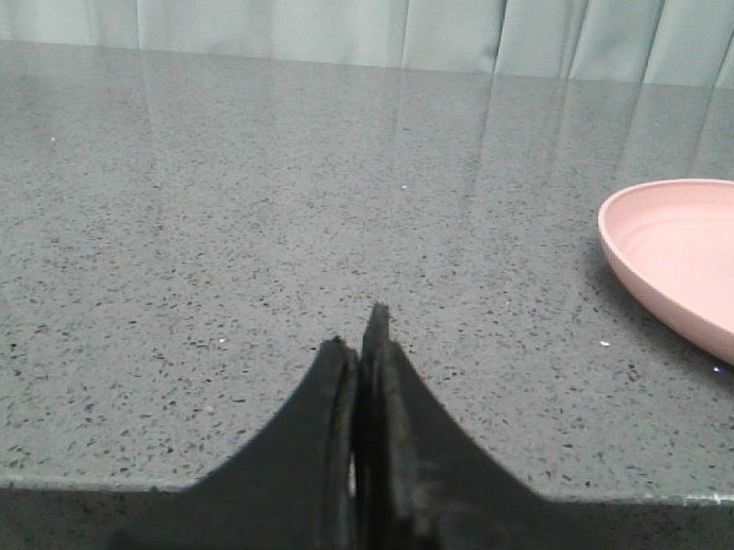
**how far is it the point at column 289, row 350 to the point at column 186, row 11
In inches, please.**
24.1 in

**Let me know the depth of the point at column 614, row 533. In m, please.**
0.190 m

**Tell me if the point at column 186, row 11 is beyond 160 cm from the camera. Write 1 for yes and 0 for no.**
0

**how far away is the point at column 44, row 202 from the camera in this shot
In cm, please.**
33.9 cm

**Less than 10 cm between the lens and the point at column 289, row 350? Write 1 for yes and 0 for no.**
0

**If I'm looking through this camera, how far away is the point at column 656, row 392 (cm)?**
23.1 cm

